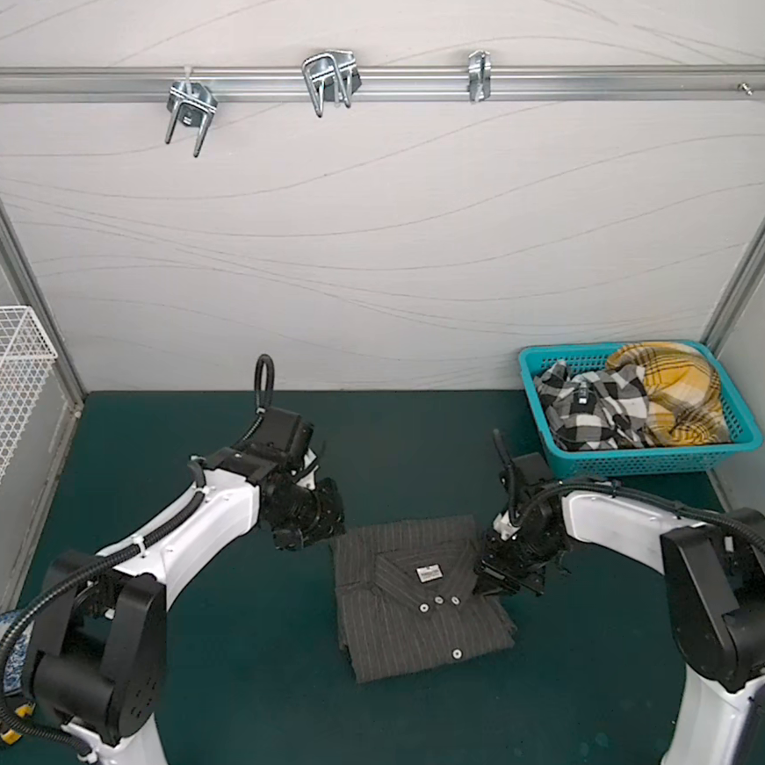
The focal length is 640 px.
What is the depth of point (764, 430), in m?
1.05
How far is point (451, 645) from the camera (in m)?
0.88
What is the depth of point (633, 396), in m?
1.11
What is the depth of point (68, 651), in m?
0.49
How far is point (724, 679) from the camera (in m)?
0.53
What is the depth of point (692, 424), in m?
1.07
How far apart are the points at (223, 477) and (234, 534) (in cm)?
6.2
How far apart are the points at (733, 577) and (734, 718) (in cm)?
12.3
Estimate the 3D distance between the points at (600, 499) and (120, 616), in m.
0.49
